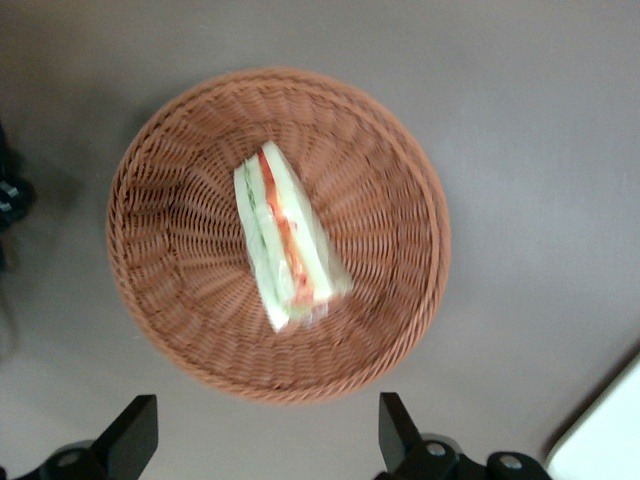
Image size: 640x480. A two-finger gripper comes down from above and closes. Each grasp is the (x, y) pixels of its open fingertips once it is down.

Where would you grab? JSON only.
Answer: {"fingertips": [[235, 280], [337, 232]]}

